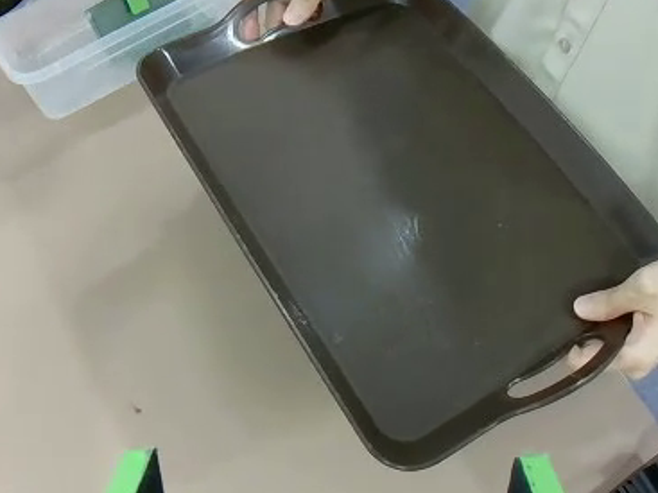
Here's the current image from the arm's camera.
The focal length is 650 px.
Report the depth value at the surface at (583, 95). Round it. Tell me briefly.
Answer: I'd say 54 centimetres.
hey which is further back, the surface at (373, 226) or the surface at (217, 402)
Tell me briefly.
Answer: the surface at (217, 402)
Any idea how far the dark brown flat tray seen at (397, 199) is from the surface at (144, 339)? Round it. Tell me briefly.
Answer: 28 centimetres
Guess how far the surface at (203, 415) is from the lens. Round it. Tell me briefly.
Answer: Maybe 56 centimetres.
Any idea how far the surface at (203, 135) is from the surface at (583, 95)? Round it. Tell me briefly.
Answer: Approximately 33 centimetres.
